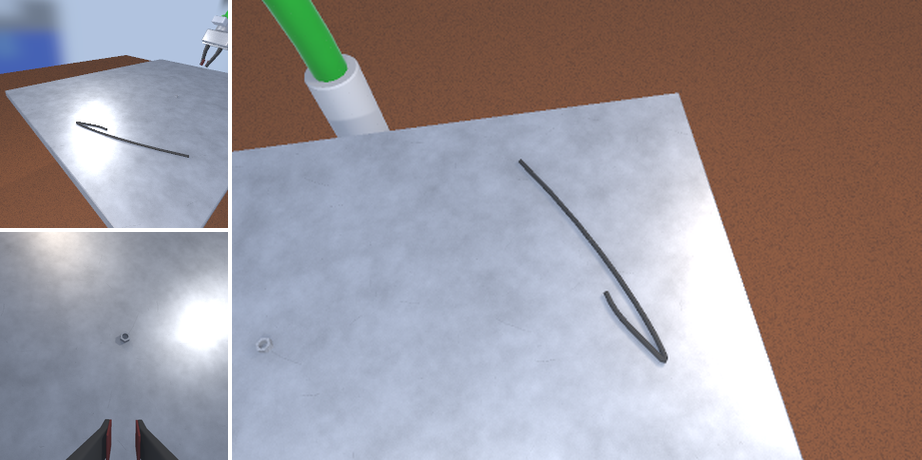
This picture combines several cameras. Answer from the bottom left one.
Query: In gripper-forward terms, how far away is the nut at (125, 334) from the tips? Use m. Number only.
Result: 0.166
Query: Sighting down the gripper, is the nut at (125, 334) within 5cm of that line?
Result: no
